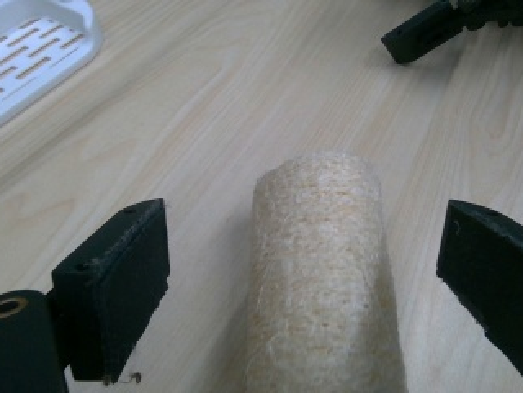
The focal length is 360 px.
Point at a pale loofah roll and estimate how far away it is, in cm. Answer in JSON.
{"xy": [322, 336], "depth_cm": 9.3}
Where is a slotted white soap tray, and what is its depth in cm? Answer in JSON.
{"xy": [4, 53], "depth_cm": 20.8}
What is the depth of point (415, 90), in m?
0.216
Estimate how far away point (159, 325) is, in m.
0.136
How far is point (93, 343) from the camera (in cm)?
6.4
